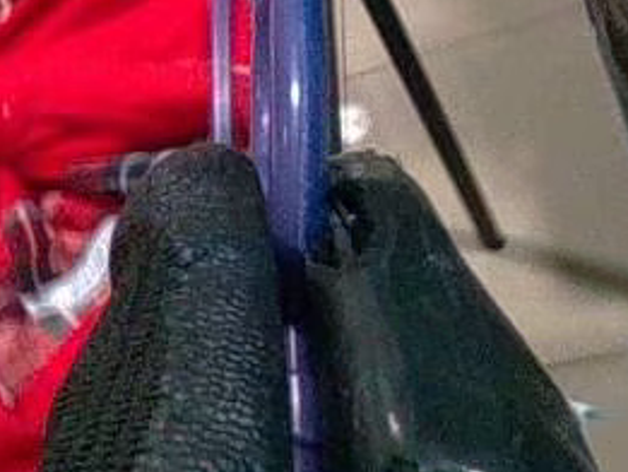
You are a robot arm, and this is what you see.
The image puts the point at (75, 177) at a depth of 0.368 meters.
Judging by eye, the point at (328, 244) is 0.083 meters from the camera.
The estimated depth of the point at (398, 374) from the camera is 0.064 meters.
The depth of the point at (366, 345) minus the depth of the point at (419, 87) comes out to -0.906 meters.
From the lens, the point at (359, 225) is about 0.080 meters away.
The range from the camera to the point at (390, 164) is 0.084 meters.
